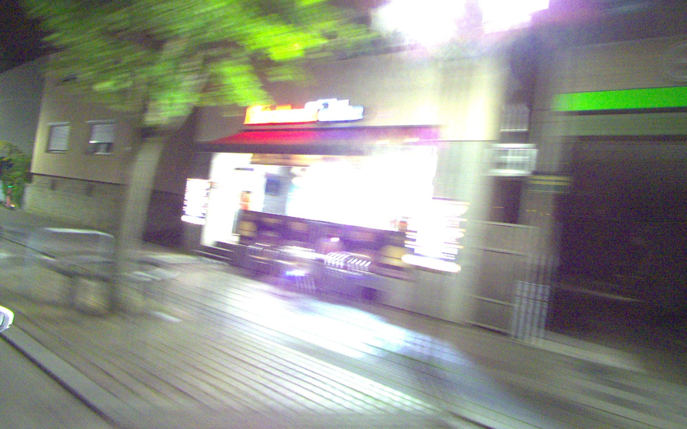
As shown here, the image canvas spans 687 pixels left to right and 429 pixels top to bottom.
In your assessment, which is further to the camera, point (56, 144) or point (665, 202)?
point (56, 144)

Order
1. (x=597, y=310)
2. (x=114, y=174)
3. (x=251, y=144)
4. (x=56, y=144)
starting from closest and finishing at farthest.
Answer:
(x=251, y=144), (x=597, y=310), (x=114, y=174), (x=56, y=144)

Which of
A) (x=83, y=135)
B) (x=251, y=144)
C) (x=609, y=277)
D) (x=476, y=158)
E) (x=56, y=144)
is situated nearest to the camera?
(x=476, y=158)

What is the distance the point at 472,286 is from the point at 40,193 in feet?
63.6

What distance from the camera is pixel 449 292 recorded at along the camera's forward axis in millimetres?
6492

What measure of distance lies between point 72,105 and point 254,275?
13.2 meters

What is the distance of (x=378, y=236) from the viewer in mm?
7410

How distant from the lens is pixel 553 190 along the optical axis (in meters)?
5.44

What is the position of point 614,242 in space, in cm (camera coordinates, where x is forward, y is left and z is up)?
(3780, -2882, -186)

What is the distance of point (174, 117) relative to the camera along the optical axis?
4201mm

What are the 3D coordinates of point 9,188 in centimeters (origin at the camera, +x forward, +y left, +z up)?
(1810, 1718, 173)

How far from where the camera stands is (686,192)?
7.85 m

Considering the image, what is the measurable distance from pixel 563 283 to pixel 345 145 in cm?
1770

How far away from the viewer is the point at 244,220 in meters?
9.45

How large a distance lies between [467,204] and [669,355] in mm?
4393

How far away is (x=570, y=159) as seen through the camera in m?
6.67

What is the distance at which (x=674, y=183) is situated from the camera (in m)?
7.23

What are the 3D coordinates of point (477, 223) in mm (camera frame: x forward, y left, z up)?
(6455, -2417, 6)

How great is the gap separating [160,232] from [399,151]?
37.9 ft

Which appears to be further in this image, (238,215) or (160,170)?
(160,170)

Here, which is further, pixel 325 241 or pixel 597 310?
pixel 597 310

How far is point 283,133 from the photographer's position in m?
8.32

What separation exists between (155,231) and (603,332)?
1436cm
